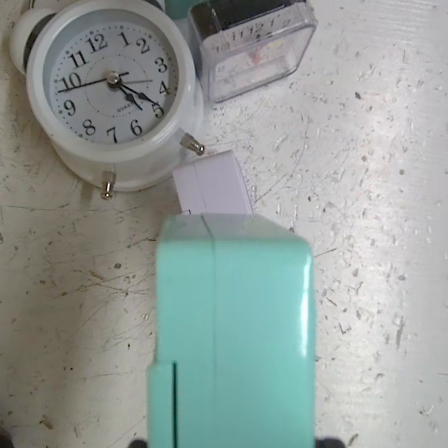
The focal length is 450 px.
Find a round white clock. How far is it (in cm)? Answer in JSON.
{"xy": [100, 57], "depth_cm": 22.7}
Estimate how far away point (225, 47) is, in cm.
21.8
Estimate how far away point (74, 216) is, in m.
0.25
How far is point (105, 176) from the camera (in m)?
0.22
